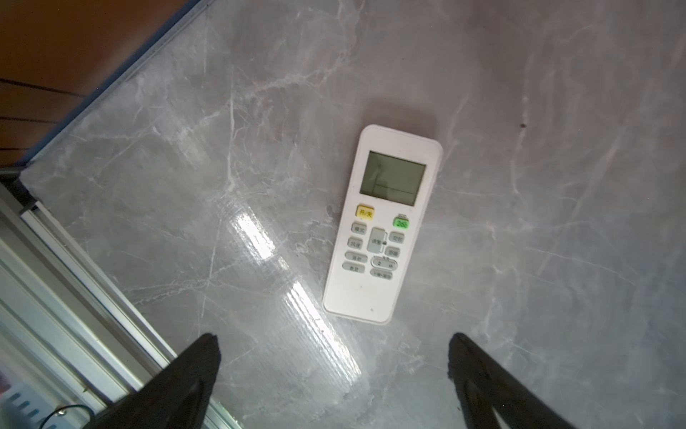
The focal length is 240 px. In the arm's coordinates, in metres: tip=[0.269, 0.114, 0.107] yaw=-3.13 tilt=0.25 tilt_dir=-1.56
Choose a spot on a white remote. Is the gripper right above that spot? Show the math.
White remote: pixel (382, 222)
Spot straight below the gripper: (332, 261)
Gap right in the picture ≈ 0.035 m
Gap up in the picture ≈ 0.028 m
Picture right, in the arm's axes = (cos(yaw), sin(yaw)) = (cos(-3.13), sin(-3.13)) = (-1.000, -0.012)
Picture up, in the arm's axes = (-sin(yaw), cos(yaw)) = (0.012, -1.000)
Move = gap right × picture right + gap up × picture up = 0.035 × (-1.000, -0.012) + 0.028 × (0.012, -1.000) = (-0.035, -0.028) m
Target = tip + move = (0.269, 0.114) + (-0.035, -0.028) = (0.234, 0.086) m
Distance to move = √((-0.035)² + (-0.028)²) = 0.045 m
Lined up (within 0.02 m)? 0.045 ≥ 0.02, so no
